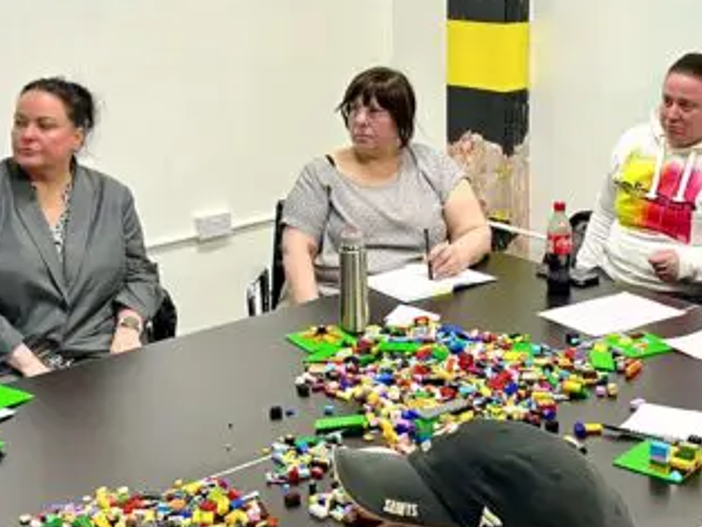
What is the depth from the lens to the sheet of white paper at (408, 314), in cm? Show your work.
Opposite edges: (384, 317), (440, 317)
True size across the line of sight ≈ 13.9 cm
Size in pixels = 440 − 384 = 56 px
Focal length ≈ 1260 px
Depth = focal length × true size / size in pixels = 1260 × 13.9 / 56 = 312.8 cm
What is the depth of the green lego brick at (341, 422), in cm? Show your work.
Opposite edges: (313, 425), (369, 423)
True size across the line of sight ≈ 10.9 cm
Size in pixels = √((369 − 313)² + (425 − 423)²) = 56 px
Depth = focal length × true size / size in pixels = 1260 × 10.9 / 56 = 245.2 cm
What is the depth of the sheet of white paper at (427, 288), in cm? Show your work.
Opposite edges: (368, 286), (495, 277)
True size across the line of sight ≈ 35.0 cm
Size in pixels = √((495 − 368)² + (286 − 277)²) = 127 px
Depth = focal length × true size / size in pixels = 1260 × 35.0 / 127 = 347.2 cm
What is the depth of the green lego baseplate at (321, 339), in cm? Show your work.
Opposite edges: (290, 344), (356, 339)
True size across the line of sight ≈ 15.7 cm
Size in pixels = √((356 − 290)² + (344 − 339)²) = 66 px
Depth = focal length × true size / size in pixels = 1260 × 15.7 / 66 = 299.7 cm
